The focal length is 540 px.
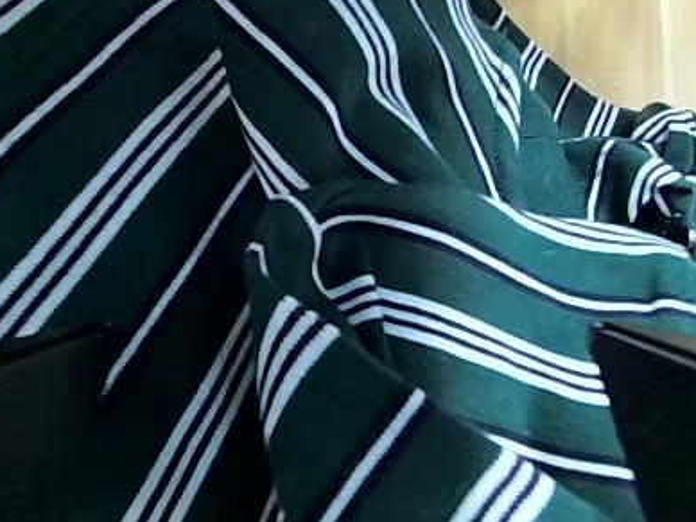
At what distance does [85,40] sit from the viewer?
0.392 ft

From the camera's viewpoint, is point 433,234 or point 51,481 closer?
point 51,481

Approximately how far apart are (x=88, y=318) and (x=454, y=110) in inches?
4.22

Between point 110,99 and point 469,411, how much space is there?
101 millimetres

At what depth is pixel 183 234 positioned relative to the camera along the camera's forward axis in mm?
115

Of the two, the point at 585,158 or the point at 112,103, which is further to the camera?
the point at 585,158

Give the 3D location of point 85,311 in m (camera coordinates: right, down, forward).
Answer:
(-0.048, 0.009, 0.100)

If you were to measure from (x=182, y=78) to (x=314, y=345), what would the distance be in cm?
7.3

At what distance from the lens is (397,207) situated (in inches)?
4.73

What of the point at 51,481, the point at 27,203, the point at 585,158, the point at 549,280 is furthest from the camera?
the point at 585,158

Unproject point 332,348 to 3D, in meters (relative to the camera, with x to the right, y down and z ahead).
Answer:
(-0.003, 0.016, 0.098)

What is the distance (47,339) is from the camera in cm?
7.9

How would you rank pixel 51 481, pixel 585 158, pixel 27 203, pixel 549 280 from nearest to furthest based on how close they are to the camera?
pixel 51 481, pixel 27 203, pixel 549 280, pixel 585 158

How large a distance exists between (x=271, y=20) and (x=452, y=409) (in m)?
0.10

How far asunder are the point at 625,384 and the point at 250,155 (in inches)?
3.62

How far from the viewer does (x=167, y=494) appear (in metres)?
0.10

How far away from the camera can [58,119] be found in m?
0.11

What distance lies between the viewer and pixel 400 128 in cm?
13.1

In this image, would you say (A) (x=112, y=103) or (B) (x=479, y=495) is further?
(A) (x=112, y=103)

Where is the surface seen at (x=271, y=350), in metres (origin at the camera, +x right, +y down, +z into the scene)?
(-0.014, 0.017, 0.101)

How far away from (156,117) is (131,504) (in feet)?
0.26

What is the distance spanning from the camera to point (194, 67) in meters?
0.13

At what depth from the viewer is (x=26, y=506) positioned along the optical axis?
0.07 meters
